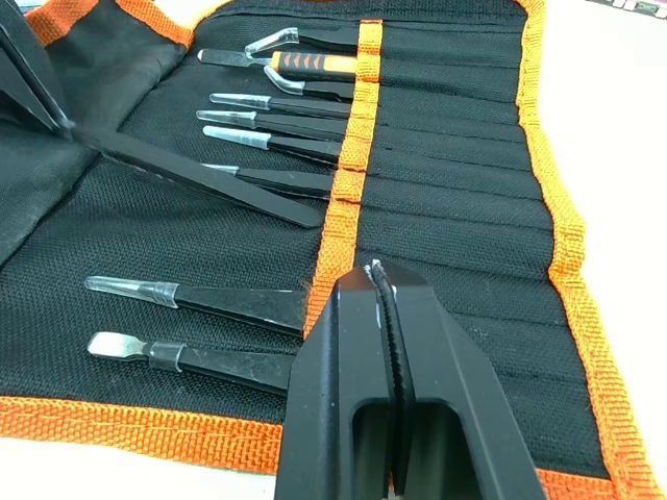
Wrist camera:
[INFO] camera depth of point <584, 238> (cm): 12.0
[INFO] the orange strip at <349, 156> vs point <516, 383> nearer camera: point <516, 383>
[INFO] point <252, 397> depth (cm): 9.3
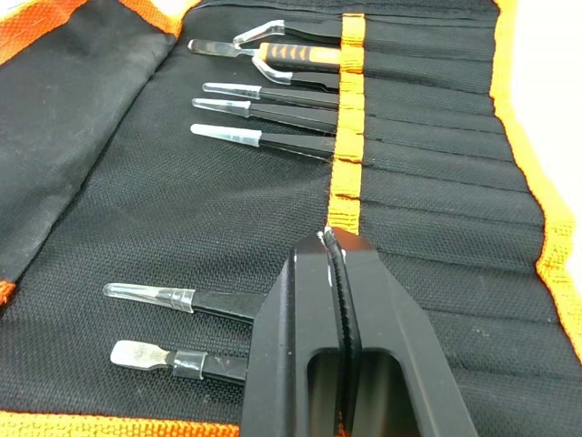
[INFO] camera depth of the orange strip at <345, 211> (cm): 11.3
[INFO] point <99, 289> vs point <466, 167> nearer camera: point <99, 289>
[INFO] point <16, 319> depth (cm): 9.3
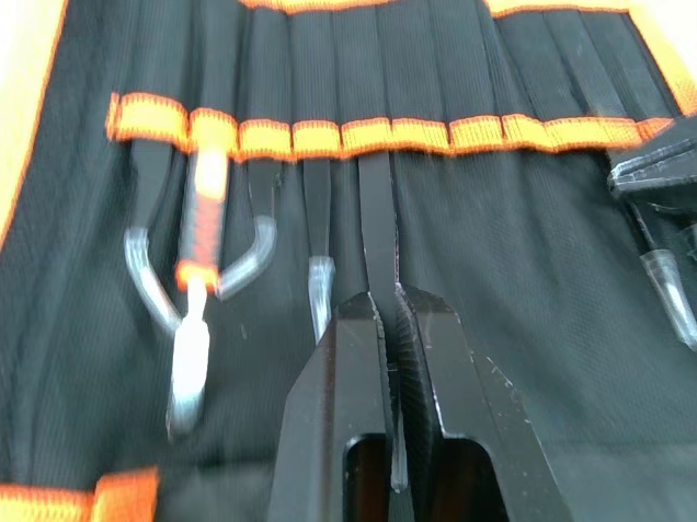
[INFO] camera depth of point <298, 349> (cm): 9.9
[INFO] the orange strip at <370, 135> vs point <181, 414> nearer camera: point <181, 414>
[INFO] the slim black tweezer at <377, 218> depth (cm): 11.3
